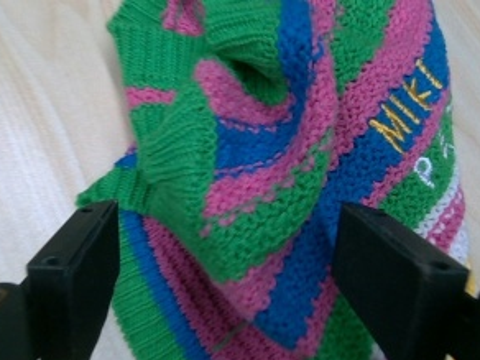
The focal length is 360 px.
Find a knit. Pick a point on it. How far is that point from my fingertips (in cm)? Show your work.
Where the fingertips would meet: at (219, 224), depth ≈ 11.2 cm
Knit: at (272, 204), depth ≈ 8.3 cm
Forward = object depth - fingertip depth = 8.3 - 11.2 = -2.9 cm
Right of the fingertips ≈ 1.0 cm
Down from the fingertips ≈ -0.7 cm
Distance = √(forward² + right² + down²) = √((-2.9)² + 1.0² + (-0.7)²) = 3.1 cm
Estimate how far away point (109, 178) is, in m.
0.135
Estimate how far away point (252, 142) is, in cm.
9.2
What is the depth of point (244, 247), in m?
0.082
